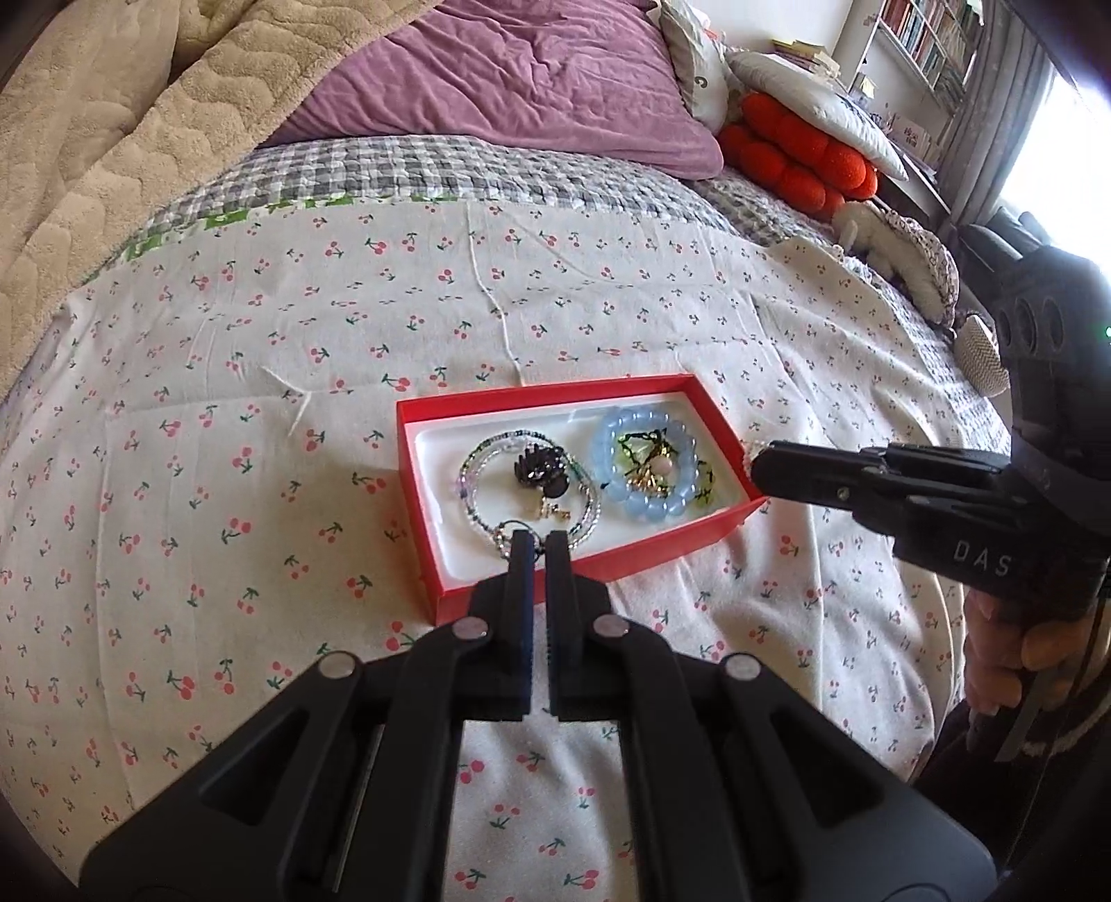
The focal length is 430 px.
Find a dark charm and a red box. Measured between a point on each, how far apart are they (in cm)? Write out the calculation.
Dark charm: pixel (541, 467), depth ≈ 19.4 cm
Red box: pixel (472, 402), depth ≈ 20.2 cm
Gap in the image plane ≈ 4.5 cm
Depth gap = 20.2 - 19.4 = 0.8 cm
Straight-line distance = √(gap in the image plane² + depth gap²) = √(4.5² + 0.8²) = 4.6 cm
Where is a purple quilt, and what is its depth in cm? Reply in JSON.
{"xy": [580, 76], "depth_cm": 50.0}
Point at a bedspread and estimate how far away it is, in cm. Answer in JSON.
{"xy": [206, 527], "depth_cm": 16.9}
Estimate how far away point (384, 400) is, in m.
0.24
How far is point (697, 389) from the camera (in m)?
0.25
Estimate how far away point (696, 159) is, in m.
0.62
